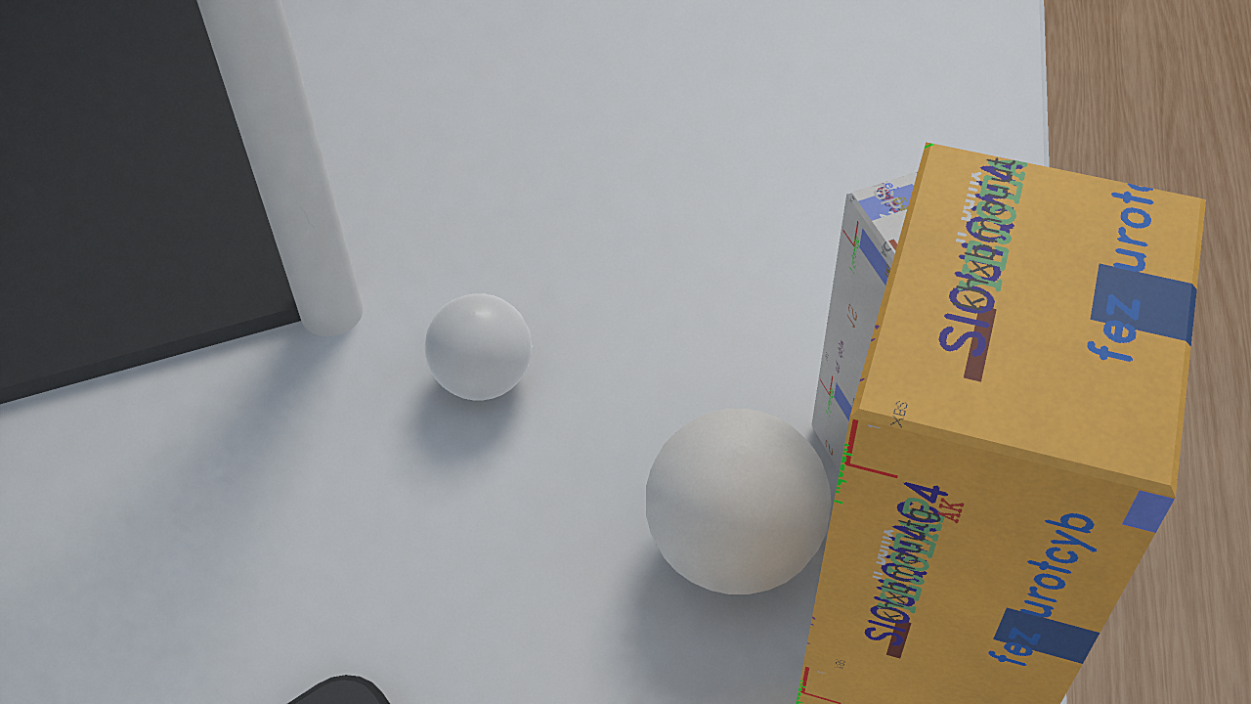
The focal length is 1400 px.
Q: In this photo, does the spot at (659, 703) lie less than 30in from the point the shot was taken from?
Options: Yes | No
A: Yes
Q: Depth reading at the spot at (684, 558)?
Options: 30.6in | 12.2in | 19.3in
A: 12.2in
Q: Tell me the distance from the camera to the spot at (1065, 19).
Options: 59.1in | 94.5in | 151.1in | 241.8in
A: 59.1in
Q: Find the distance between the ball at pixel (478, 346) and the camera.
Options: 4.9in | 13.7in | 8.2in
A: 13.7in
